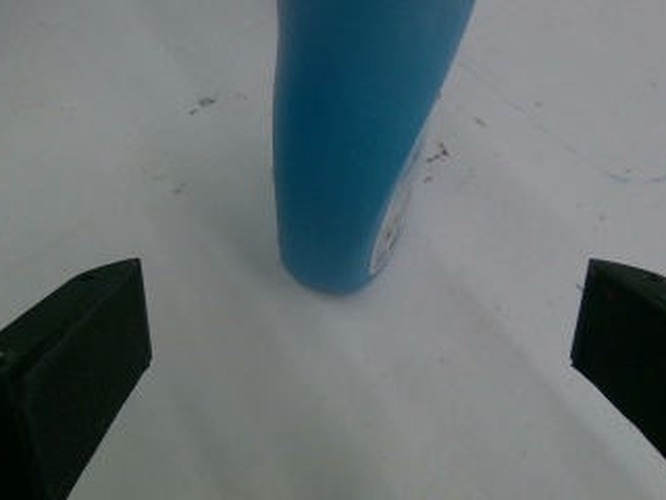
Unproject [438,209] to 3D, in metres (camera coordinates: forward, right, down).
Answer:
(0.221, 0.051, -0.020)

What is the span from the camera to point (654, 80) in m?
0.272

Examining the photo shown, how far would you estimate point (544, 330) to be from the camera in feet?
0.638

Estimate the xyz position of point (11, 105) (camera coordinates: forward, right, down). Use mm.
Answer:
(240, -177, -79)

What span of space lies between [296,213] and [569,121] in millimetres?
183

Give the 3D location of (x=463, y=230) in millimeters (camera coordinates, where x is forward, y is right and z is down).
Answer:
(216, 61, -9)

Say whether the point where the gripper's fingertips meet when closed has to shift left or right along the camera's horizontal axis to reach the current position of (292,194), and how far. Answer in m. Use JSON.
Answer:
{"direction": "left", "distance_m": 0.018}

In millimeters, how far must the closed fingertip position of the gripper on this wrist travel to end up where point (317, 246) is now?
52

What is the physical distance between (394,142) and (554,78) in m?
0.194

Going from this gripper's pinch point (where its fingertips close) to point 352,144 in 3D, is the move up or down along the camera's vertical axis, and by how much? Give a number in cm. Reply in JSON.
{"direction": "up", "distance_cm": 3.8}

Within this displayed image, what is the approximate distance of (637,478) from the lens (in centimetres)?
16.9

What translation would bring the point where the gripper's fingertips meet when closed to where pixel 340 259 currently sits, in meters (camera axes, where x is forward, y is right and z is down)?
(0.055, -0.002, -0.005)

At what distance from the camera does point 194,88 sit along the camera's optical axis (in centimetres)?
25.1

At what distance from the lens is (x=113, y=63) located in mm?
258

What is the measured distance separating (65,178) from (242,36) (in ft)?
0.440

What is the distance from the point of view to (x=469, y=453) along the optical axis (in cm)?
17.0

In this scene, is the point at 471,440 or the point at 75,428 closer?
the point at 75,428

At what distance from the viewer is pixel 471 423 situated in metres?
0.175

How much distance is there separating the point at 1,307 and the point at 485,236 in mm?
218

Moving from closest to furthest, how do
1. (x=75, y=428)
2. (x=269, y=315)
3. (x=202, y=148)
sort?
(x=75, y=428) < (x=269, y=315) < (x=202, y=148)

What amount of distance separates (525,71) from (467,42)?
0.129 ft

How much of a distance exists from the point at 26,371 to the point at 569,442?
18.3cm

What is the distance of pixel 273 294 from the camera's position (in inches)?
7.70

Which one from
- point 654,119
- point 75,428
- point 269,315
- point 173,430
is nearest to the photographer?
point 75,428

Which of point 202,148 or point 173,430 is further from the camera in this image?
point 202,148

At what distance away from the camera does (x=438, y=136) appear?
0.797 ft

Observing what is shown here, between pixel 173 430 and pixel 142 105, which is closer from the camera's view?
pixel 173 430
